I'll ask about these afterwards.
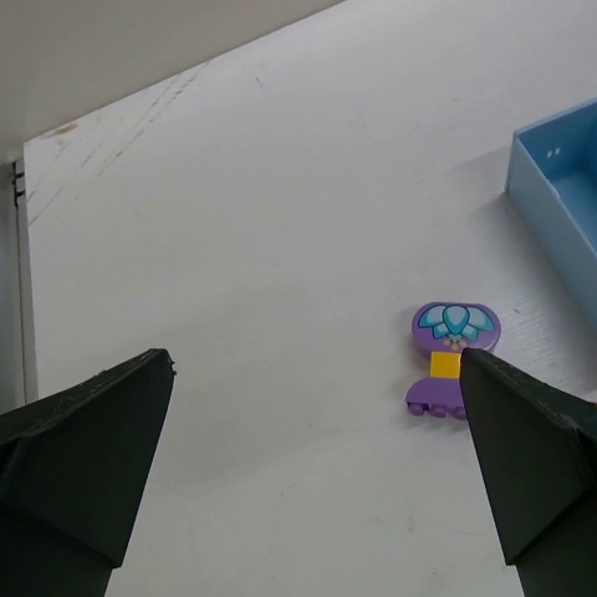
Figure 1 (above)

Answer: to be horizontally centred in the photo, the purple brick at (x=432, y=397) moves left.
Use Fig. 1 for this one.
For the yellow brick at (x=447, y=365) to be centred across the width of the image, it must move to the left.
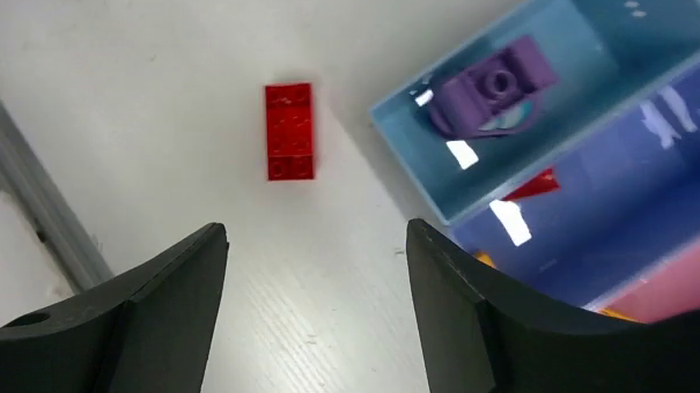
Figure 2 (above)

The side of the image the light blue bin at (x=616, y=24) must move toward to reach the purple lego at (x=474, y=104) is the left.
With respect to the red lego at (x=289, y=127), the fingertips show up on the right side of the frame.
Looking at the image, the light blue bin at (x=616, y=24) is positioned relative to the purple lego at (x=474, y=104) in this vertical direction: up.
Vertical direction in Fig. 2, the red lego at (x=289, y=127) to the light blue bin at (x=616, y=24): up.
